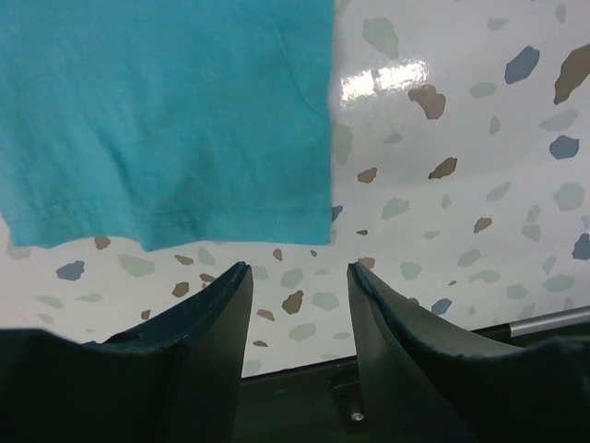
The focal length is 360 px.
Ignoring left-right and up-down, how far ahead of the fingers along the approach axis is the cloth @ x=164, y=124, in millimetres?
roughly 55 millimeters

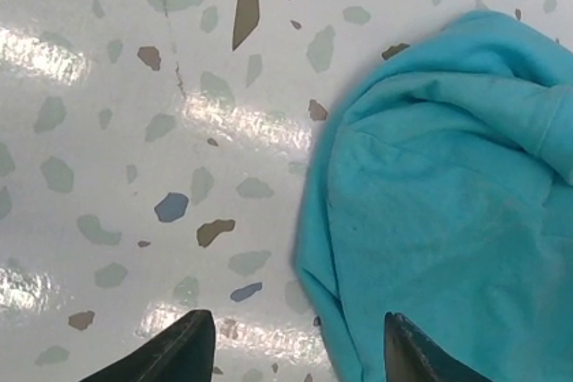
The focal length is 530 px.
Ignoring left-right and up-down, how far ahead of the fingers along the approach axis is the turquoise cloth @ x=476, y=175, in millimetres?
roughly 98 millimeters

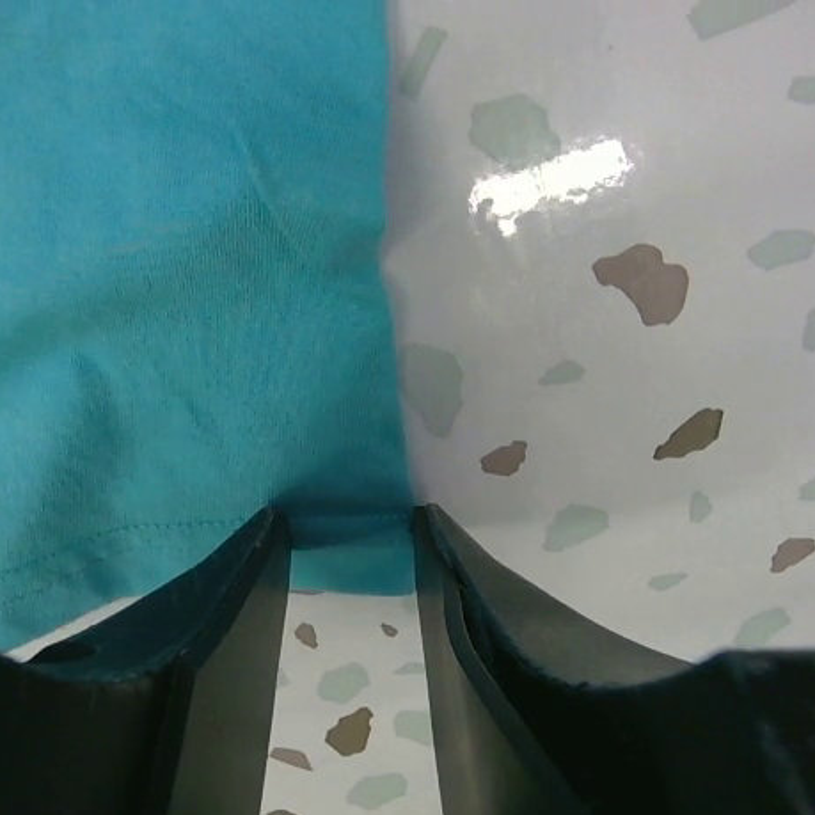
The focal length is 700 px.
Ignoring left-right and up-down, how far ahead of the fingers along the approach axis is the cloth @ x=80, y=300, in millimetres?
roughly 16 millimeters

